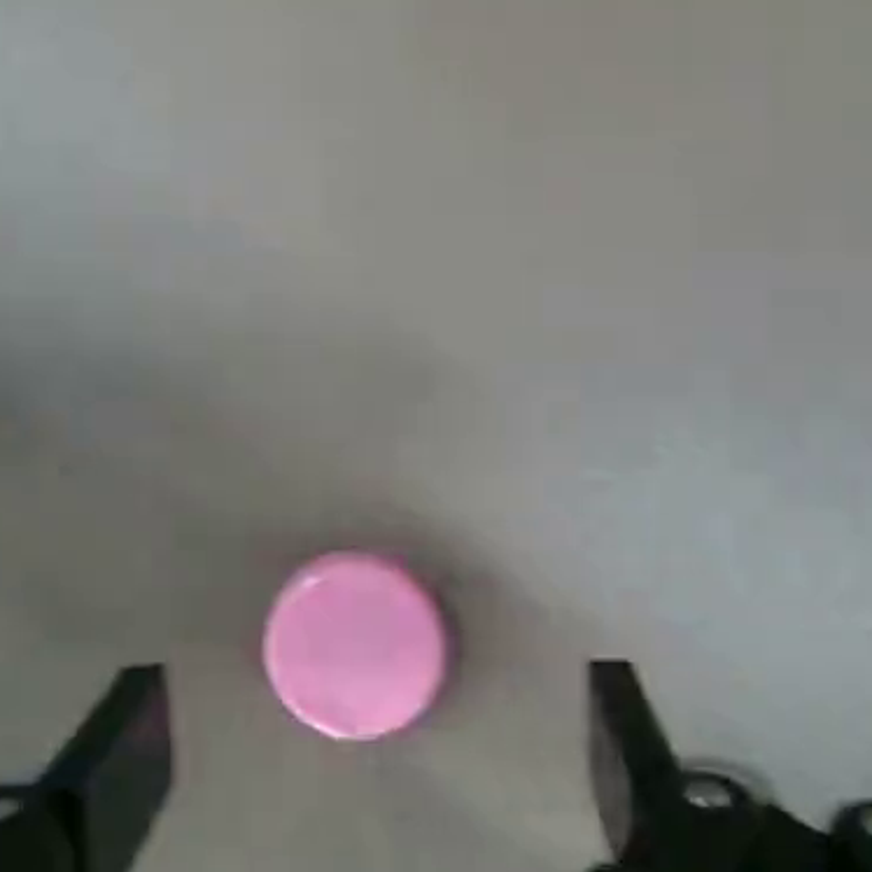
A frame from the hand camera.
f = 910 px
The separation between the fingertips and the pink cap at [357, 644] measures 5 cm.
